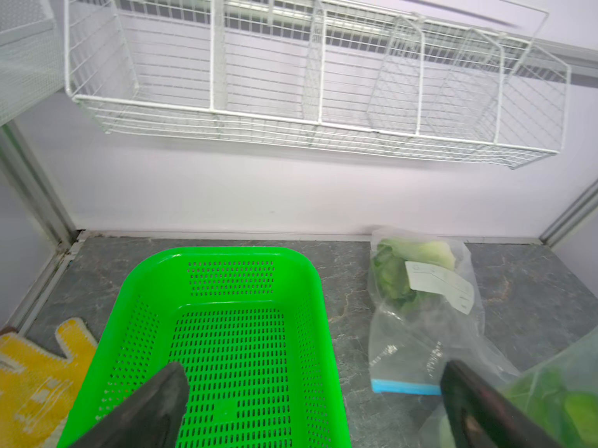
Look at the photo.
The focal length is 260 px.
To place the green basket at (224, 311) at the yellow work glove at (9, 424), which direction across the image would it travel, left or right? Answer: left
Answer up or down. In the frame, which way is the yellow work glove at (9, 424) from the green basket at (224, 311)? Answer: down
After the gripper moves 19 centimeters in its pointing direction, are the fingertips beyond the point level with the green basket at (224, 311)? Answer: no
